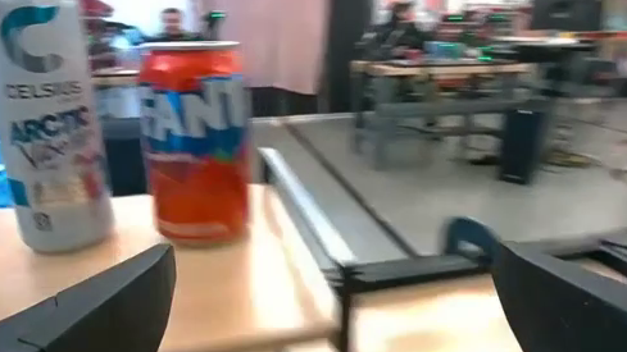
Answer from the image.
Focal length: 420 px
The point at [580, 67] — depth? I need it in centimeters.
It's roughly 399.5 cm from the lens.
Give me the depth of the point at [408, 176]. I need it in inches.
I'd say 135.1 in.
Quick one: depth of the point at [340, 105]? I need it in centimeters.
449.2 cm, roughly.
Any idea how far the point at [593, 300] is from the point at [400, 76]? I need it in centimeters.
They're about 362.7 cm apart.
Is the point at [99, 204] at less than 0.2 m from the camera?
no
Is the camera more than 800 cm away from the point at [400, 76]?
no
